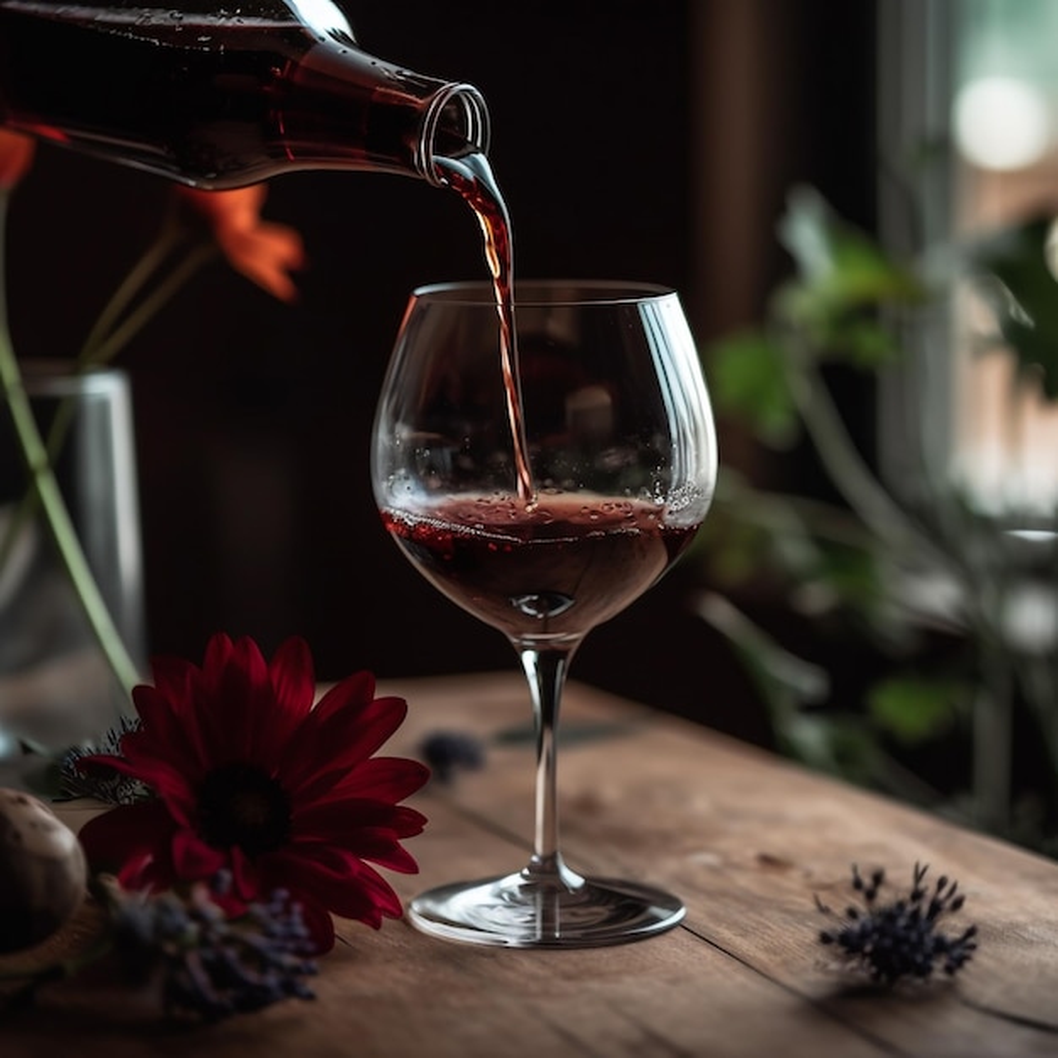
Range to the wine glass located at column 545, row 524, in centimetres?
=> 80.2 centimetres
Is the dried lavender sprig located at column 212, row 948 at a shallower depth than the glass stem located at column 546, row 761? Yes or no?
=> yes
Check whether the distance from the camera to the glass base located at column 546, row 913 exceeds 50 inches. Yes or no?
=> no
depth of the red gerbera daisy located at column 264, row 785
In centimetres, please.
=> 78.6 centimetres
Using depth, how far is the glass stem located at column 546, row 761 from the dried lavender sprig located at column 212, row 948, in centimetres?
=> 14.9 centimetres
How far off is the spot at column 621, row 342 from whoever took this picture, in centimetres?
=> 80.5 centimetres
